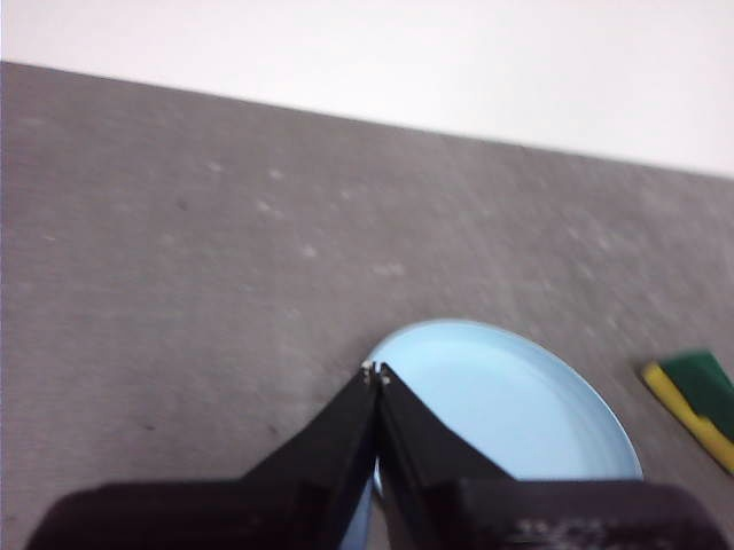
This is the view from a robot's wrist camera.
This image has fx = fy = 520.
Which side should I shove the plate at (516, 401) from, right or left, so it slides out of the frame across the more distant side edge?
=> right
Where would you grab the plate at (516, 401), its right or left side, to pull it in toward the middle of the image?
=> left
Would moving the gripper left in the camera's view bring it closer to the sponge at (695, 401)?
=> no
